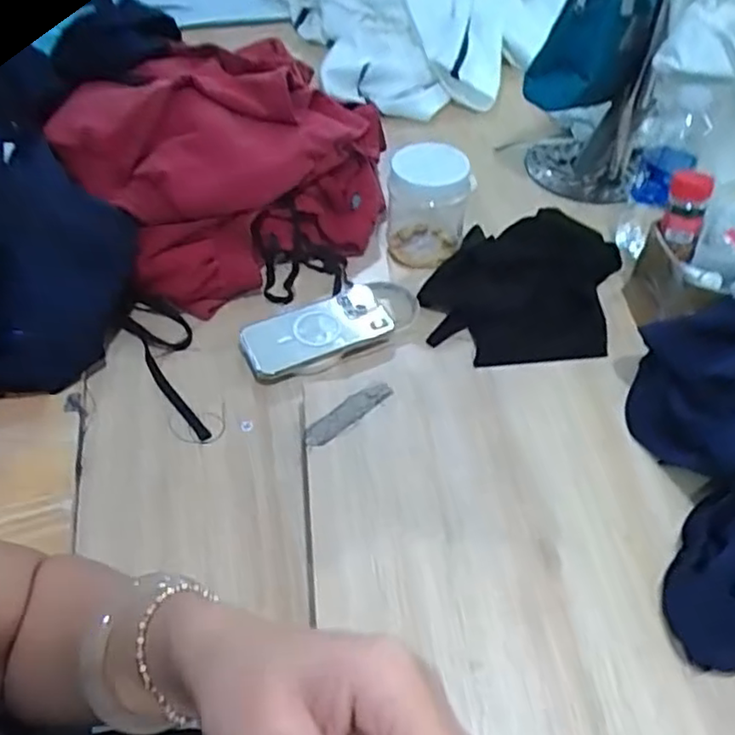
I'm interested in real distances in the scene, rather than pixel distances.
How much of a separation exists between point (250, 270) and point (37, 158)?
0.251m

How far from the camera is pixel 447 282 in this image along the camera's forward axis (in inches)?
30.97

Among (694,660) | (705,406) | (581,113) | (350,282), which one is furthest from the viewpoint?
(581,113)

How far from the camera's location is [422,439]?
0.609 metres

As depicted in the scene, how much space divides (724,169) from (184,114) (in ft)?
2.212

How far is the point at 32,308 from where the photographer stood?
0.621 m

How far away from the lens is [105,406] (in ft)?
2.196

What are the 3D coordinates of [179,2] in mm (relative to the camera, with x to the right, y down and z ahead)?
(-331, -642, 1165)

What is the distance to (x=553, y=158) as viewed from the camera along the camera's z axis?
1.001 m

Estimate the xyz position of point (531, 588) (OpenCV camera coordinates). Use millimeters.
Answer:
(129, 174, 521)

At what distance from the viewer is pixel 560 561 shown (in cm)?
53.1

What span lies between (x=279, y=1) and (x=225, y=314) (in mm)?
825

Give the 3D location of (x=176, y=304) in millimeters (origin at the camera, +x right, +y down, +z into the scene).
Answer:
(-216, -72, 750)

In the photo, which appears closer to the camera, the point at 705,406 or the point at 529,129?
the point at 705,406

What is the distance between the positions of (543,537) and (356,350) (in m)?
0.287

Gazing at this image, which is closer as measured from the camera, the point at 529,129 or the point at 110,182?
the point at 110,182

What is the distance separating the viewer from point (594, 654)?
1.595 feet

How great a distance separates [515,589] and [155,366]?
16.65 inches

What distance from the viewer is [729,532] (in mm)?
512

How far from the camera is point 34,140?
2.368 feet

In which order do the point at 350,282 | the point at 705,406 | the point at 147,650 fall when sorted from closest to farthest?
the point at 147,650, the point at 705,406, the point at 350,282

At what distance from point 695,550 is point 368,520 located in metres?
0.258
